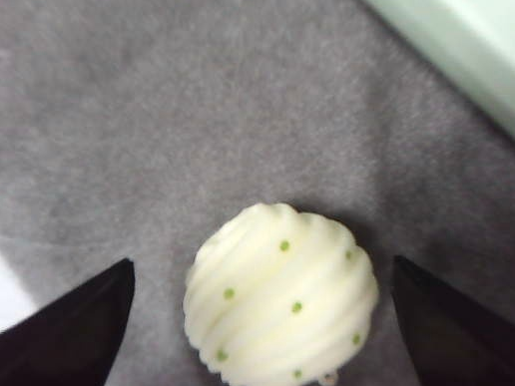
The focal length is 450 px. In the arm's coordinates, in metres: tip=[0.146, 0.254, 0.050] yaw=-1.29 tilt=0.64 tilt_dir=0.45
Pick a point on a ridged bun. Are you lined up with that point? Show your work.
Ridged bun: pixel (279, 301)
Where the gripper would land if it went straight down: (266, 273)
Gap right in the picture ≈ 0.004 m
Gap up in the picture ≈ -0.007 m
Picture right, in the arm's axes = (cos(yaw), sin(yaw)) = (cos(-1.29), sin(-1.29)) = (0.277, -0.961)
Picture up, in the arm's axes = (-sin(yaw), cos(yaw)) = (0.961, 0.277)
Move = gap right × picture right + gap up × picture up = 0.004 × (0.277, -0.961) + (-0.007) × (0.961, 0.277) = (-0.006, -0.006) m
New position = tip + move = (0.146, 0.254) + (-0.006, -0.006) = (0.140, 0.248) m
Distance to move = √((-0.006)² + (-0.006)²) = 0.008 m
Lined up (within 0.02 m)? 0.008 < 0.02, so yes
